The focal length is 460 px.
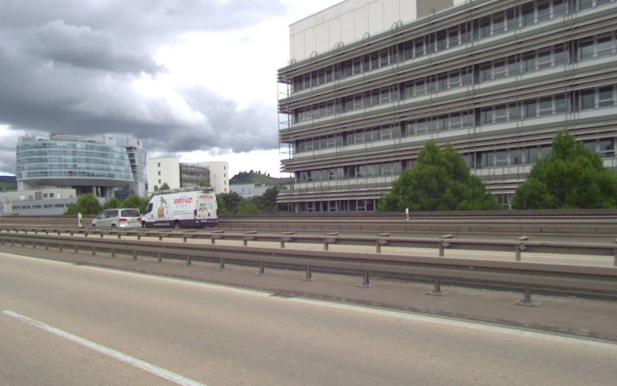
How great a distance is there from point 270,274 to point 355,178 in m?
49.2

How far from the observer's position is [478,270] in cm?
689

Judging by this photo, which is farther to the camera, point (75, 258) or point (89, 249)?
point (89, 249)

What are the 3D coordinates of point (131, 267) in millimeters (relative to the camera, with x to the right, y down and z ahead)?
(-4751, 1947, 11868)

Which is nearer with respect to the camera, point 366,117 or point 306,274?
point 306,274

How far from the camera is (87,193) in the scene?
230ft

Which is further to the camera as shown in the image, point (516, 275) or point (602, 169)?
point (602, 169)

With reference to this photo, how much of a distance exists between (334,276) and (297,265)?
3.99 feet

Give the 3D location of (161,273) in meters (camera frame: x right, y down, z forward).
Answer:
(-3.59, 1.91, 10.91)

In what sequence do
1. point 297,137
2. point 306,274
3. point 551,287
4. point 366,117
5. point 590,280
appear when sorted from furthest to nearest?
1. point 297,137
2. point 366,117
3. point 306,274
4. point 551,287
5. point 590,280

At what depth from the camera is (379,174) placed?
185ft

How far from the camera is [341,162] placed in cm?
5856

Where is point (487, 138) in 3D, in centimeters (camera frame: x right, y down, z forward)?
(1759, -524, 4735)

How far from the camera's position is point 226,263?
36.9 ft

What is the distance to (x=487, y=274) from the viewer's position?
6.80 meters

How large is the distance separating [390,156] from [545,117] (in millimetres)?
15763

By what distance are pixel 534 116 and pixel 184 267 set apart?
138 ft

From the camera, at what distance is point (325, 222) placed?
1039 inches

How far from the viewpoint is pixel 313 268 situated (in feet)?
32.9

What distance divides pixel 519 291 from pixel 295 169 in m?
57.4

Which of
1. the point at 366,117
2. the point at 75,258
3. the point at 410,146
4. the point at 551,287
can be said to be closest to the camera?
the point at 551,287

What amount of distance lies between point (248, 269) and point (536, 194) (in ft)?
71.4

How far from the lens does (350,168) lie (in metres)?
60.0
